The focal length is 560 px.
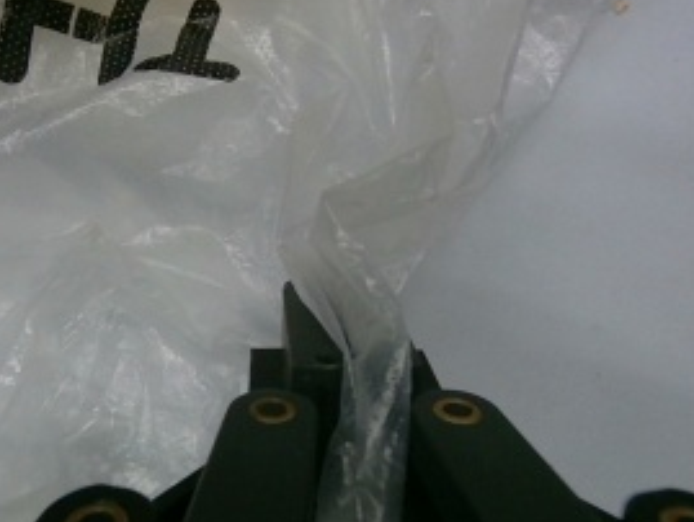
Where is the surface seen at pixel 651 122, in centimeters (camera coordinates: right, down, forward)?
(8.2, -3.7, 16.4)

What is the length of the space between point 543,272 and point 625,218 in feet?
0.09

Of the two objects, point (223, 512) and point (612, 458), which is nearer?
point (223, 512)

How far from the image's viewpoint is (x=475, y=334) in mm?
127

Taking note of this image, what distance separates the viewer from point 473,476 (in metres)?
0.06

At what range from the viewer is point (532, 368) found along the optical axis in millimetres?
135

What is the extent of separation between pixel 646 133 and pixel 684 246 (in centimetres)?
3.4

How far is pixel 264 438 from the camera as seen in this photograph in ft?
0.22

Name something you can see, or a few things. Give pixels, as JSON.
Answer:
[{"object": "bag", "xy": [362, 386]}]

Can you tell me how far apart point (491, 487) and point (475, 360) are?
7.2 centimetres

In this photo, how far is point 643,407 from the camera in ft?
0.44

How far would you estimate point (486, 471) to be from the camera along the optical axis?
6.3 cm

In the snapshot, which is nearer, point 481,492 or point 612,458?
point 481,492

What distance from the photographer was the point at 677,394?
0.14m

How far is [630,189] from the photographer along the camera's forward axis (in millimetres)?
155

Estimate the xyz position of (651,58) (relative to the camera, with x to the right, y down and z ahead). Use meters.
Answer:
(0.086, -0.058, 0.172)

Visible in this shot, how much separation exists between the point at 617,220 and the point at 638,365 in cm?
3.7
